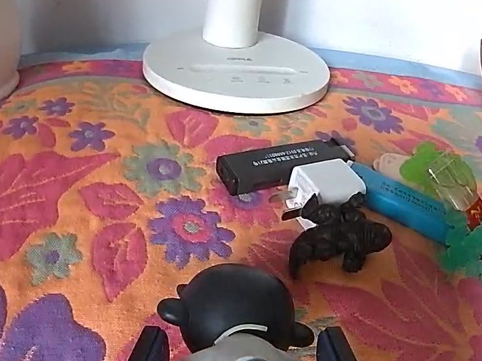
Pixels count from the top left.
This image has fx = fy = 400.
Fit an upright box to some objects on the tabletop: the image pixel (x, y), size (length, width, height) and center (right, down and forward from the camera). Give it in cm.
1. black toy figure: [344, 230]; [4.6, 2.8, 1.9]; [4.3, 2.7, 17.7] cm

